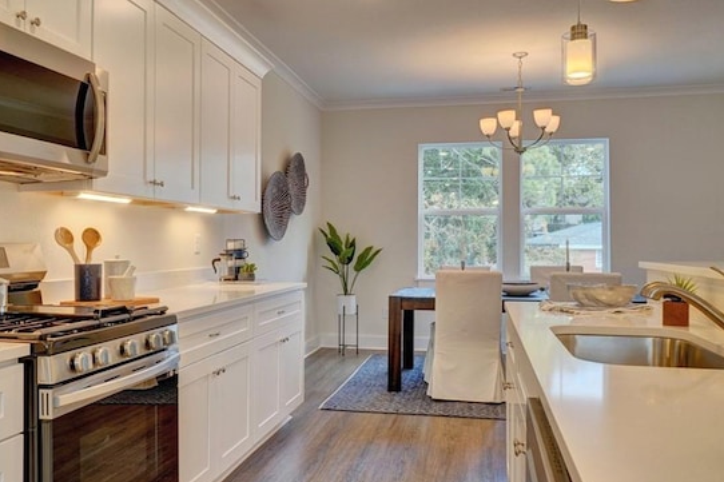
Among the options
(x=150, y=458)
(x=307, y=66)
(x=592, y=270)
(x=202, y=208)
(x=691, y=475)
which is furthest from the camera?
(x=592, y=270)

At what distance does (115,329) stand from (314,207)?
4441 mm

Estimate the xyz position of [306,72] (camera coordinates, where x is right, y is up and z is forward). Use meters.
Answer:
(-0.49, 1.48, 5.25)

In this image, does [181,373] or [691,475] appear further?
[181,373]

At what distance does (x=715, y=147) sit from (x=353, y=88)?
11.4 ft

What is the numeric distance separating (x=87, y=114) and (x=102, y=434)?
45.1 inches

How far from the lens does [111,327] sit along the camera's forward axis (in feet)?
6.29

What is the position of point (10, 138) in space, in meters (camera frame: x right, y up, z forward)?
(-1.10, 0.32, 1.83)

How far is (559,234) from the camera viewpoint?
6124mm

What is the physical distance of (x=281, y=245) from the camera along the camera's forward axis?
5.35 m

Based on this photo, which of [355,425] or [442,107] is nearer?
[355,425]

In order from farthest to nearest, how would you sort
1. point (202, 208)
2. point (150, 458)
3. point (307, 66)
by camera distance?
point (307, 66) > point (202, 208) > point (150, 458)

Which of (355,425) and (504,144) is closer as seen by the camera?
(355,425)

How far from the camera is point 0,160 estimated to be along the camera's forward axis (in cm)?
182

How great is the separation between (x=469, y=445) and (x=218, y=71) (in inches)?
101

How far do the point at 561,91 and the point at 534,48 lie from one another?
4.87ft

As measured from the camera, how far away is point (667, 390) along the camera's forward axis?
115 centimetres

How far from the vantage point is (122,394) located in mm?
1949

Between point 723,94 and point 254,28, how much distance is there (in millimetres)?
4486

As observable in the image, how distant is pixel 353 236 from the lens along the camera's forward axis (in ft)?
21.1

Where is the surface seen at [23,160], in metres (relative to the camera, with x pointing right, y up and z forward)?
(-1.10, 0.26, 1.89)

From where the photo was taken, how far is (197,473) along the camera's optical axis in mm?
2484

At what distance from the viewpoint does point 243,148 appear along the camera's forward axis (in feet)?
12.1
